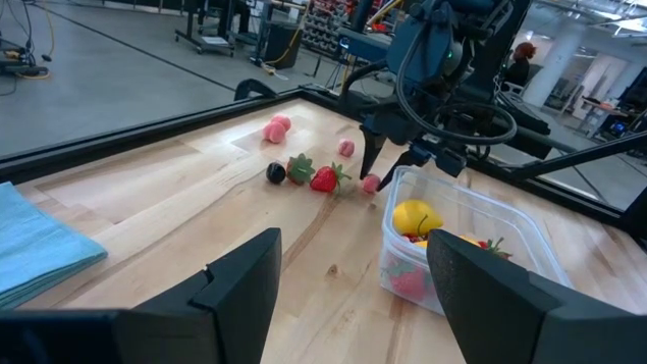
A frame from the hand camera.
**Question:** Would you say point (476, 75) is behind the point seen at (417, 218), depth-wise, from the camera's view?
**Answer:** Yes.

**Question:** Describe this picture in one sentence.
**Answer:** A robot arm with a dark gripper reaches down to a wooden table where toy-like fruits lie beside a clear plastic container holding more of them, with a folded blue cloth at the left.

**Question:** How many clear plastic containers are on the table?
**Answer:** Just one.

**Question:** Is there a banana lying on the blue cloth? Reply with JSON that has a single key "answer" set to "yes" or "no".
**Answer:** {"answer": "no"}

